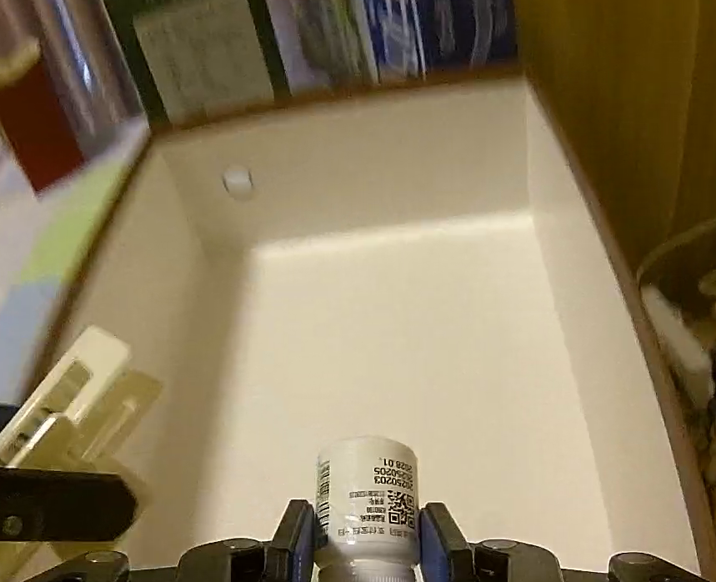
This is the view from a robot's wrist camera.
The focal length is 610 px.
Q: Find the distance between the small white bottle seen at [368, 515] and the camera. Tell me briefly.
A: Looks like 12.2 cm.
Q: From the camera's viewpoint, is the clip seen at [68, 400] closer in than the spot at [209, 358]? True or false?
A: true
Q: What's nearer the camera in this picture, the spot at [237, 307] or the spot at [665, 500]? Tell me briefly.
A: Looks like the spot at [665, 500].
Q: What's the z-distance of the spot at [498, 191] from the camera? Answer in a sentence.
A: The camera is 41.3 cm from the spot at [498, 191].
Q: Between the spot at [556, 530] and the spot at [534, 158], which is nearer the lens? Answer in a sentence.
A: It's the spot at [556, 530].
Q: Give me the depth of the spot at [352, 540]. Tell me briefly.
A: Roughly 11.9 cm from the viewpoint.
